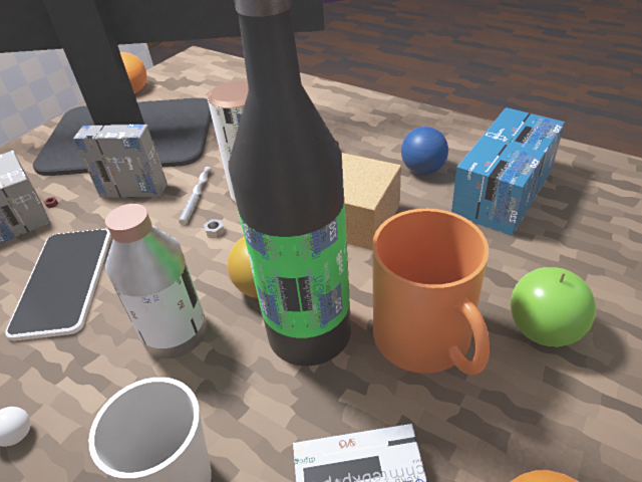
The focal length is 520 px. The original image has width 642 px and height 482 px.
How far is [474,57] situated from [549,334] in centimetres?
207.2

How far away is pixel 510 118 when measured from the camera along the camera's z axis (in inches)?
23.39

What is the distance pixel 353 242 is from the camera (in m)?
0.551

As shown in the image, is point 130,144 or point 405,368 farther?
point 130,144

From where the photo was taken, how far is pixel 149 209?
625 millimetres

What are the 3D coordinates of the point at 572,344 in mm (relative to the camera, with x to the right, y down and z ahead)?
(217, 90, 443)

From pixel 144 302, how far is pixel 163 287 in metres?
0.019

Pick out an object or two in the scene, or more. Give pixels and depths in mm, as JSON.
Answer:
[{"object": "ball", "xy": [8, 426], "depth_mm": 402}, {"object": "bottle", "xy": [153, 283], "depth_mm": 405}, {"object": "phone", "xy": [60, 286], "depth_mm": 530}]

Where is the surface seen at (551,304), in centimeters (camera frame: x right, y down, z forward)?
(18.2, 5.1, 40.7)

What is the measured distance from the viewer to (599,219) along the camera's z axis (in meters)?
0.556

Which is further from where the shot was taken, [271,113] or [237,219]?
[237,219]

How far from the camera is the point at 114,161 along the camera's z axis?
1.998ft

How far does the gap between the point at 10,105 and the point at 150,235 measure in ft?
2.171

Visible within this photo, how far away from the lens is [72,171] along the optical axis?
685 millimetres

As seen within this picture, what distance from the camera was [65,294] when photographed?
52.1cm

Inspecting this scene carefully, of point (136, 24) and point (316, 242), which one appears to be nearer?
point (316, 242)

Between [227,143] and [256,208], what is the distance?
9.44 inches

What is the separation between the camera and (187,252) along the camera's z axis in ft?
1.855
